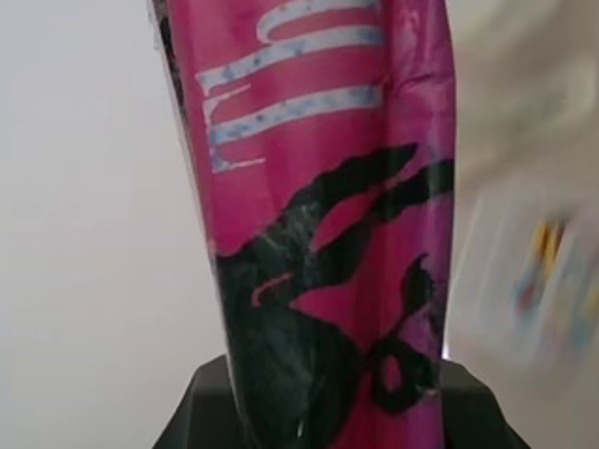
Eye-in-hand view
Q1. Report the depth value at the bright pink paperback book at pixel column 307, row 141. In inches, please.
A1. 2.5 in

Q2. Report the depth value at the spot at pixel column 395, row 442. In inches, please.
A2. 2.4 in

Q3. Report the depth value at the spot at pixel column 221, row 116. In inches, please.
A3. 2.6 in

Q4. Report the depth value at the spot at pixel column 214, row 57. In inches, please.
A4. 2.6 in

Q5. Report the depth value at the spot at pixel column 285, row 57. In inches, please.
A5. 2.5 in

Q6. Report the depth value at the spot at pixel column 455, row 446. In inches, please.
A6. 2.7 in

